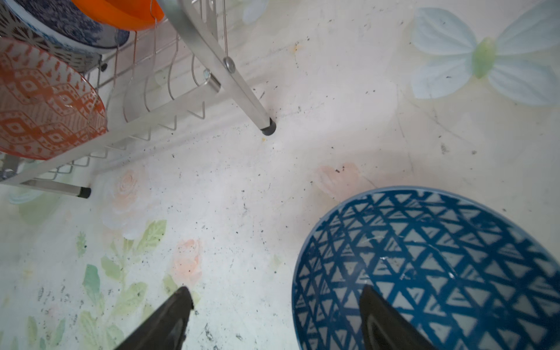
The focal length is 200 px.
Q1. Approach-axis distance from fingertips to the dark-blue triangle bowl at [439, 266], please.
A1. 2.5 centimeters.

Q2. In this wrist-cam shot, is the dark-blue triangle bowl at [439, 266] on the left or the right side of the fingers?
A2. Right.

